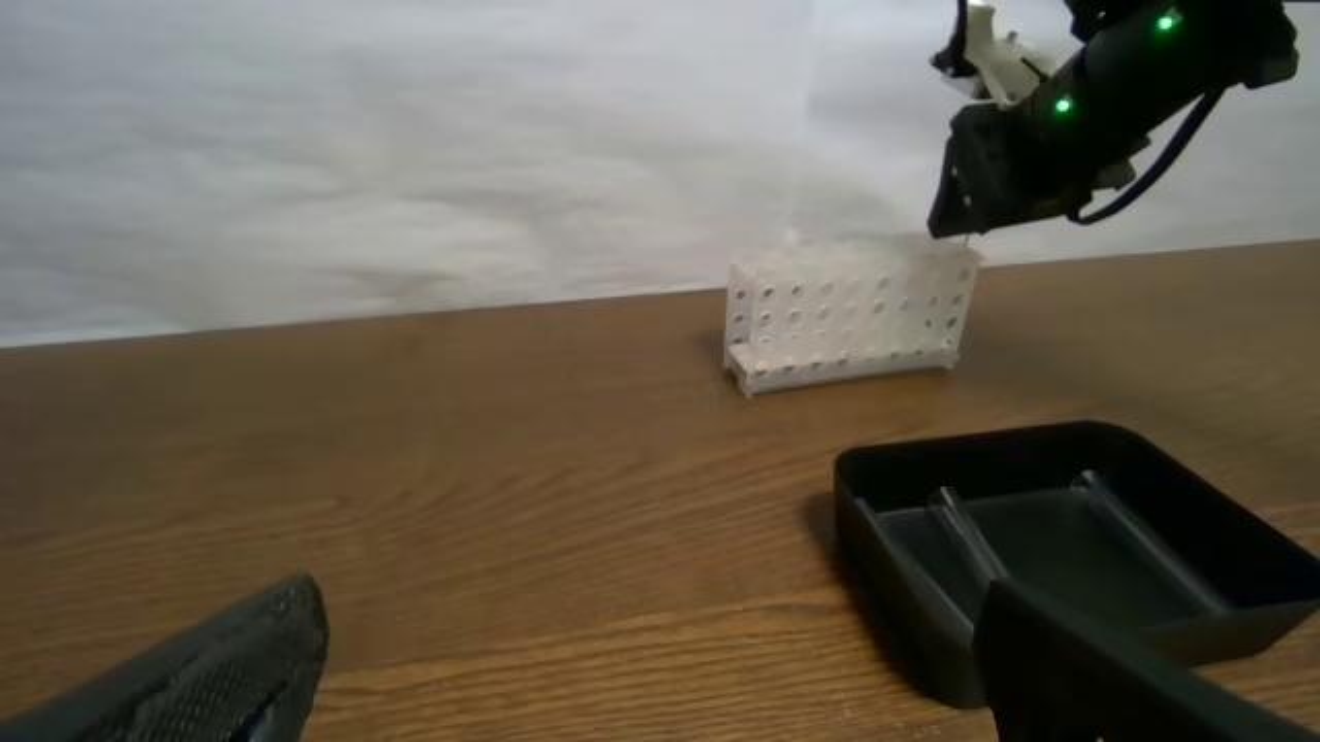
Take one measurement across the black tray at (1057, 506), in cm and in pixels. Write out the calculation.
Real size ~ 18.7 cm
Opposite edges: (866, 583), (1280, 534)
Size in the image = sqrt((1280 - 866)**2 + (583 - 534)**2) = 417 px
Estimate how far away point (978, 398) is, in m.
0.49
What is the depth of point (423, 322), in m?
0.60
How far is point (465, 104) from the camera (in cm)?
53.6
